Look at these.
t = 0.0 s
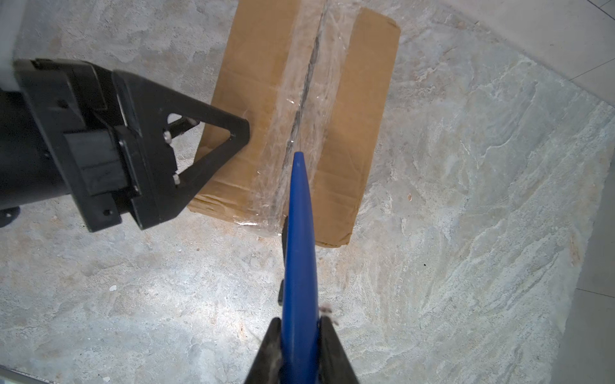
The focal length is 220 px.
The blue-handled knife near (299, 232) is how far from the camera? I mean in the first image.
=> Approximately 95 mm.
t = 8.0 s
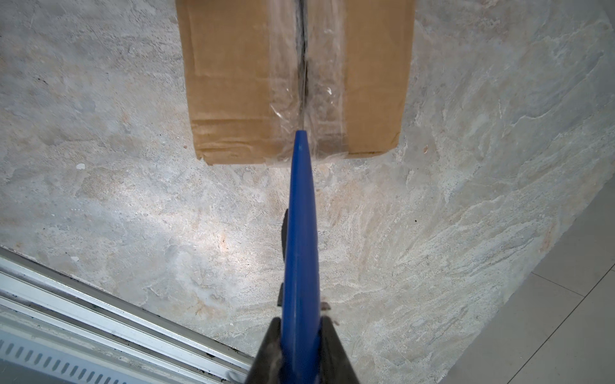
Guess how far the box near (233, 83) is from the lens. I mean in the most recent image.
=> Approximately 116 mm.
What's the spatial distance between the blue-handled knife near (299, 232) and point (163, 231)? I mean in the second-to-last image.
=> About 277 mm.
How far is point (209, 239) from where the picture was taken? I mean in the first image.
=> 306 mm or so.
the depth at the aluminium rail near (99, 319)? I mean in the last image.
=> It's about 293 mm away.
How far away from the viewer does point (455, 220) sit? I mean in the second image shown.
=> That's 354 mm.
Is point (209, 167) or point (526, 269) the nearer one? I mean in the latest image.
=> The nearer one is point (209, 167).
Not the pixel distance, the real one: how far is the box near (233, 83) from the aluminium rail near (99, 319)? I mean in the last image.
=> approx 356 mm
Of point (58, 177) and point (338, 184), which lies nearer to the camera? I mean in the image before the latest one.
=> Point (58, 177), it seems.
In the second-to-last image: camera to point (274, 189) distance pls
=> About 160 mm.
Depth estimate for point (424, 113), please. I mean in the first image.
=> Looks like 351 mm.
